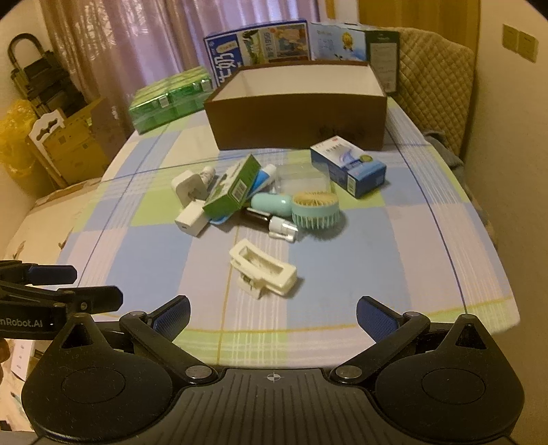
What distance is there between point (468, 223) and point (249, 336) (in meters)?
0.357

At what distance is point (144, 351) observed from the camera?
0.214 ft

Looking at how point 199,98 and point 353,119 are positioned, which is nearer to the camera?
point 353,119

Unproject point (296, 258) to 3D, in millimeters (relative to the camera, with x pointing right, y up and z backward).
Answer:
(30, -27, -330)

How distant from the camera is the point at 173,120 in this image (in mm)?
688

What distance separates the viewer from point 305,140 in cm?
47.1

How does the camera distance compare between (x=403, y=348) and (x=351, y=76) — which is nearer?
(x=403, y=348)

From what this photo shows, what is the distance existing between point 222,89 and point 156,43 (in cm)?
134.5

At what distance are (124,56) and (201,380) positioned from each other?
202.4 cm

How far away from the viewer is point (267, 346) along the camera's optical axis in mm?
262

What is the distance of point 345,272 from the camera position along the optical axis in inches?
11.98

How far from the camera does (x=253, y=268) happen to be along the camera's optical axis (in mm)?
294

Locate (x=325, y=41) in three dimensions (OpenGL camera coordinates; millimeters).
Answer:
(157, 585, -593)

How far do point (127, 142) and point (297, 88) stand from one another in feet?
1.750

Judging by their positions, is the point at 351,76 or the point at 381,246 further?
the point at 351,76

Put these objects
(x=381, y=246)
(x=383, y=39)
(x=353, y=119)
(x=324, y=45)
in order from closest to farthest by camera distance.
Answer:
(x=381, y=246), (x=353, y=119), (x=383, y=39), (x=324, y=45)

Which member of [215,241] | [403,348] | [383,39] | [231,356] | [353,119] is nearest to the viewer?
[403,348]

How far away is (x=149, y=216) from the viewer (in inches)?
17.19

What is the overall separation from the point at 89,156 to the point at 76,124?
0.204m

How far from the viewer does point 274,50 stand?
56.3 cm

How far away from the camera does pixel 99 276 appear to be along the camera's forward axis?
0.363 metres

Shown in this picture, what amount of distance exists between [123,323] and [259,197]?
31.0cm

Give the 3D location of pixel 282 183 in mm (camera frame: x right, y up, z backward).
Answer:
(17, 90, -428)
